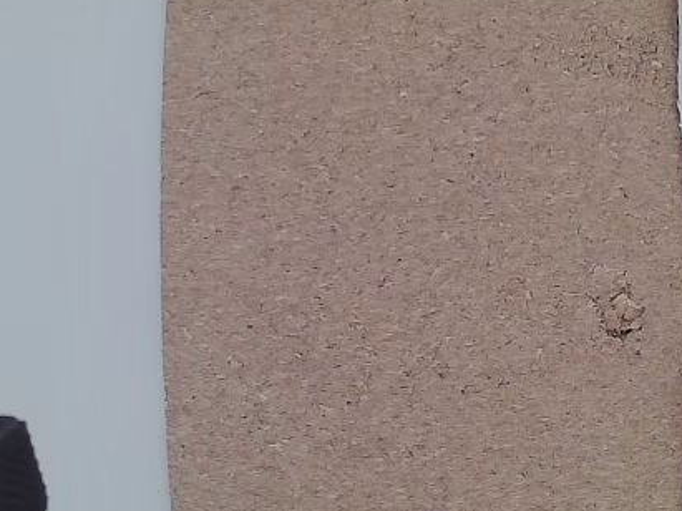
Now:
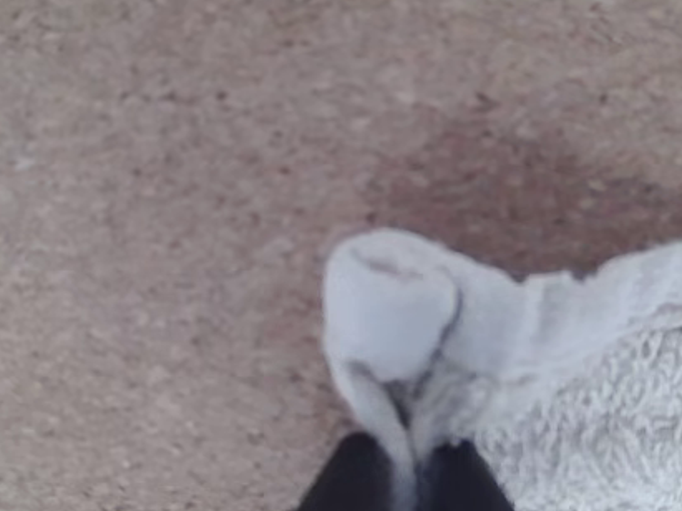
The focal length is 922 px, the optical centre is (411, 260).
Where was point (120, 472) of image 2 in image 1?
[590, 5]
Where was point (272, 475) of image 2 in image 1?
[654, 7]
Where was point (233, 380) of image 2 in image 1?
out of view
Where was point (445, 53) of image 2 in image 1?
out of view
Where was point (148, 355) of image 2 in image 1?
out of view
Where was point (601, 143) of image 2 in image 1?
out of view
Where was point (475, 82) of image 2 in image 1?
out of view
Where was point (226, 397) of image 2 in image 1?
out of view
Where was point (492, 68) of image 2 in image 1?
out of view
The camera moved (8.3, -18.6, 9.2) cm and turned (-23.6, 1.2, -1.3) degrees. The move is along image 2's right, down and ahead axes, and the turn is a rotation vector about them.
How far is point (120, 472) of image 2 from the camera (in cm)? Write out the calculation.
Match in image 1: (590, 5)
Lens distortion: too large to triangulate
Estimated depth ≈ 10.3 cm
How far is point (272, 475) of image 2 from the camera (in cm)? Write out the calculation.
Match in image 1: (654, 7)
Lens distortion: too large to triangulate
Estimated depth ≈ 10.3 cm
